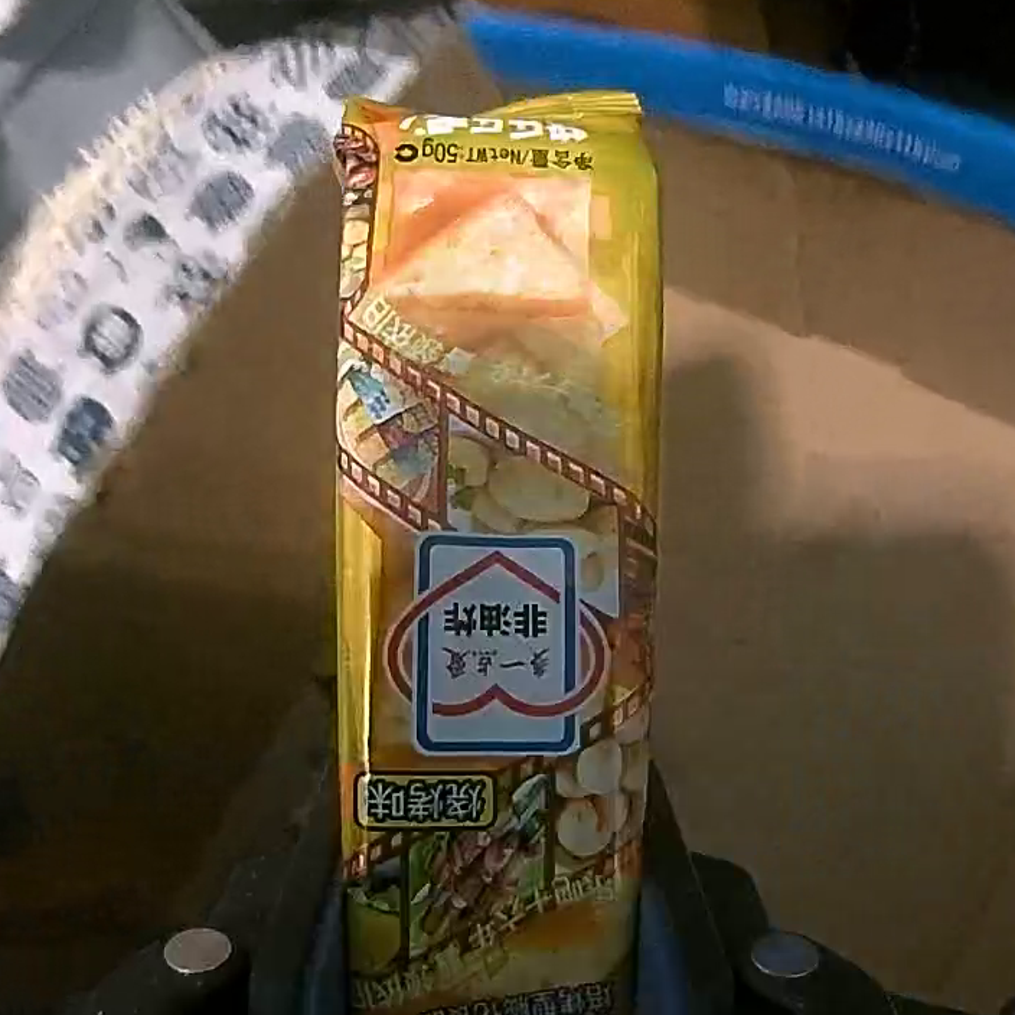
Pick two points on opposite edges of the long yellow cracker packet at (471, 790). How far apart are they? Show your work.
True span ≈ 3.3 cm
Opposite edges: (343, 790), (646, 790)
Span in pixels = 646 − 343 = 303 px
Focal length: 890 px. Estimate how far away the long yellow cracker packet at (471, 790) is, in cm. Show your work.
Depth = focal length × true span ÷ span in pixels = 890 × 3.3 ÷ 303 = 9.7 cm
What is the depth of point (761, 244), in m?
0.240
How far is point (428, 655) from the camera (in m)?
0.094
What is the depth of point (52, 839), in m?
0.229
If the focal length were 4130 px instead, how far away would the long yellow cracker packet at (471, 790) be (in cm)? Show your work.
Depth = focal length × true span ÷ span in pixels = 4130 × 3.3 ÷ 303 = 45.0 cm
